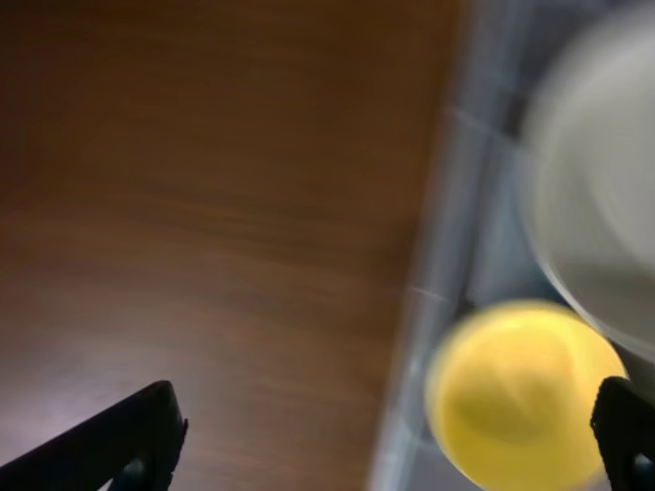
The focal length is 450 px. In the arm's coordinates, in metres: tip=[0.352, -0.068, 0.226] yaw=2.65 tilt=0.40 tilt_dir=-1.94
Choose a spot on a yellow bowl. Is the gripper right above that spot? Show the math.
Yellow bowl: pixel (523, 363)
Going straight down, the gripper lands at: (409, 274)
Offset right in the image: about 0.083 m
Offset up in the image: about -0.061 m
Image right, in the arm's axes = (cos(yaw), sin(yaw)) = (cos(2.65), sin(2.65)) = (-0.882, 0.472)
Image up, in the arm's axes = (-sin(yaw), cos(yaw)) = (-0.472, -0.882)
Move = offset right * image right + offset up * image up = 0.083 * (-0.882, 0.472) + (-0.061) * (-0.472, -0.882) = (-0.044, 0.093) m
New position = tip + move = (0.352, -0.068) + (-0.044, 0.093) = (0.308, 0.025) m
Distance to move = sqrt((-0.044)^2 + 0.093^2) = 0.103 m
Lined up (within 0.02 m)? 0.103 >= 0.02, so no
